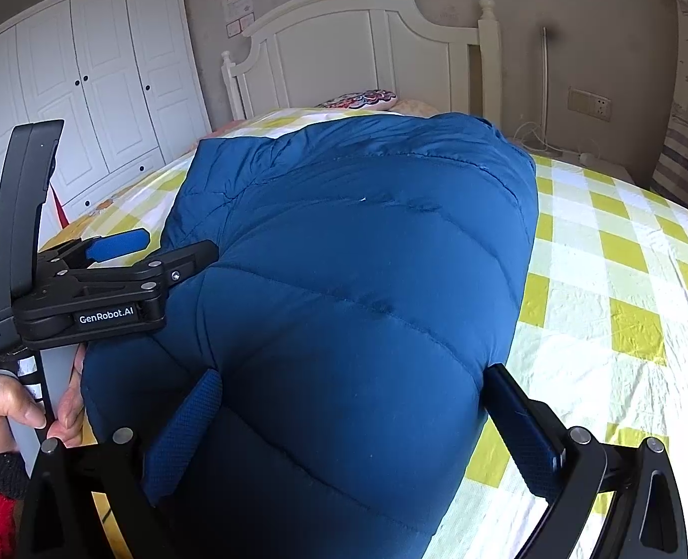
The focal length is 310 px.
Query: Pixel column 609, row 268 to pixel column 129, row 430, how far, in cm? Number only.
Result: 35.0
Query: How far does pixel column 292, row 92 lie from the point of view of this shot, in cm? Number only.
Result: 143.6
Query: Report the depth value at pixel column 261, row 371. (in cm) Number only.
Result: 9.9
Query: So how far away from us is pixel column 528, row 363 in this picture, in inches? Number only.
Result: 6.7
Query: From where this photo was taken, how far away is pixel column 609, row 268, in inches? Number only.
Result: 8.5
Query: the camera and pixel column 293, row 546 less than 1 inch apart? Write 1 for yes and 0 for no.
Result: 0
